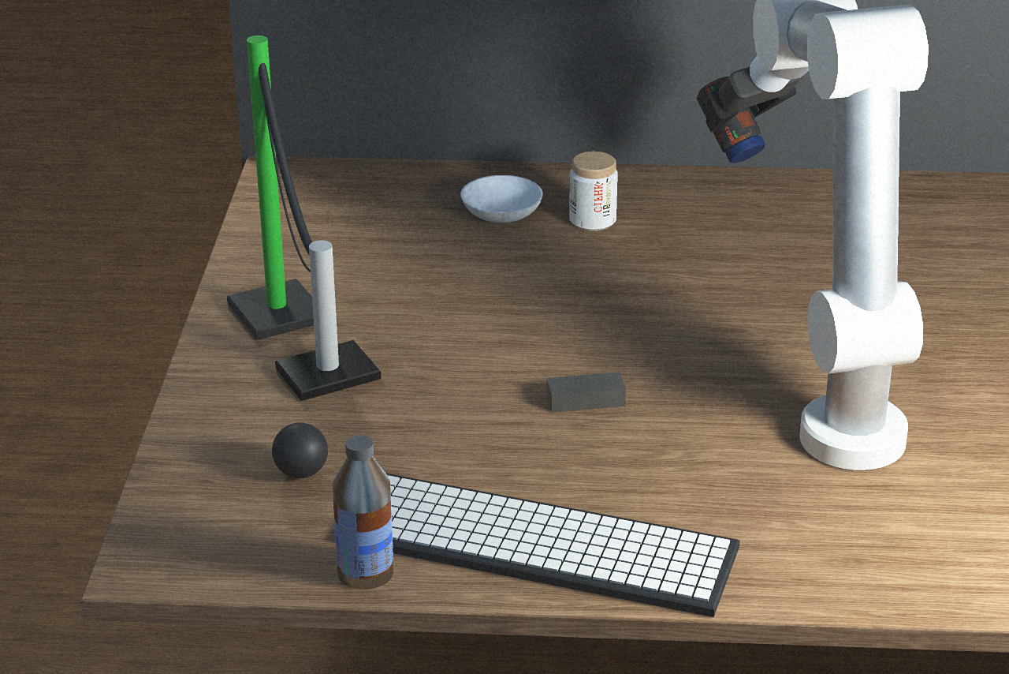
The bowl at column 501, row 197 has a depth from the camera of 3.00 m.
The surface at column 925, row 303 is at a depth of 2.74 m.
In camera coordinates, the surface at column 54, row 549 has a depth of 3.42 m.
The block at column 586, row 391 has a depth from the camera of 2.51 m.
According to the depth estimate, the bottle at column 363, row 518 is 2.17 m from the camera.
